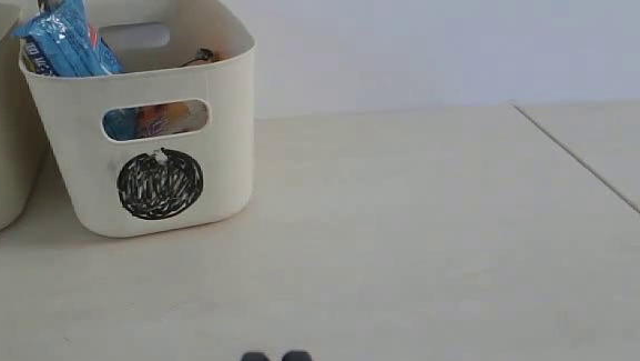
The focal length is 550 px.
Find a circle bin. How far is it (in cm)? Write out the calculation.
Pixel: (103, 169)
Edges: (41, 118), (253, 118)
Apparent size = 253 − 41 = 212 px
True size ≈ 15.8 cm
Distance from the camera = focal length × true size / apparent size = 550 × 15.8 / 212 = 41.0 cm
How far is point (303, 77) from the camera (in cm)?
63.9
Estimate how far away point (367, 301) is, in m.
0.400
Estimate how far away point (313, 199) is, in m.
0.515
